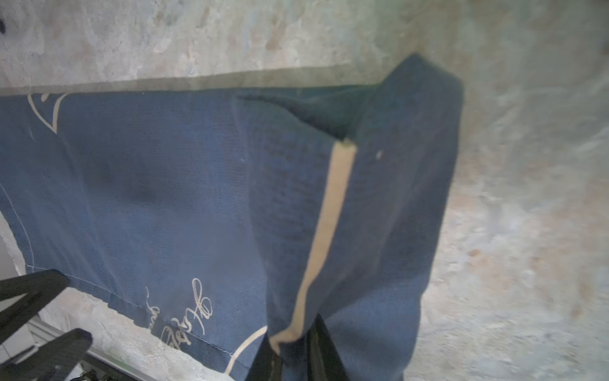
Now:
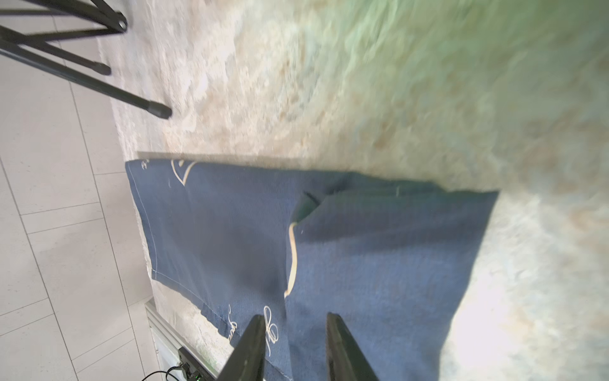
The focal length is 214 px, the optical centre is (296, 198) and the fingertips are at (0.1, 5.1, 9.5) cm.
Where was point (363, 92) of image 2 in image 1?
out of view
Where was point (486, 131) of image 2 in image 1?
[369, 17]
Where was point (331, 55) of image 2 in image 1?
out of view
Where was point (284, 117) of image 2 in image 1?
[162, 20]
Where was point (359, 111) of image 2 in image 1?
[247, 4]
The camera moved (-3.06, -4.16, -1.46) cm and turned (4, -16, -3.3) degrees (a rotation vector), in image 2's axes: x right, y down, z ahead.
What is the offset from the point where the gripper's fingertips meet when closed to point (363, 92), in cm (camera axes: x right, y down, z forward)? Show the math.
Match in image 1: out of view, so can't triangulate
Depth ≈ 14.7 cm
Right of the camera ≈ 4.6 cm
Down from the camera ≈ -6.8 cm
From the fingertips = (right, down, depth) − fingertips = (4.6, -6.8, 14.7) − (0.1, 5.1, 9.5) = (4.5, -11.9, 5.2) cm
Is that point where the fingertips would close? no
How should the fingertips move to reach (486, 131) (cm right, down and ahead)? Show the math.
Match in image 1: (369, 17)
Lens distortion: small
Without the rotation = (369, 17) rotated by (-4, 16, 3.3) degrees = (449, 23)
Disparity in y = 23 − 131 = -108 px
Pixels from centre = 23 − 198 = -175 px
Depth = (focal length × move down − pixels from centre × move ahead) ÷ disparity = (214 × (-4.16) − (-175) × (-1.46)) ÷ (-108) = (-890.24 − 255.5) ÷ (-108) = -1145.74 ÷ (-108) = 10.6 cm
Right of the camera ≈ 9.5 cm
Down from the camera ≈ -3.1 cm
From the fingertips = (right, down, depth) − fingertips = (9.5, -3.1, 10.6) − (0.1, 5.1, 9.5) = (9.4, -8.2, 1.1) cm
Is that point where the fingertips would close? no
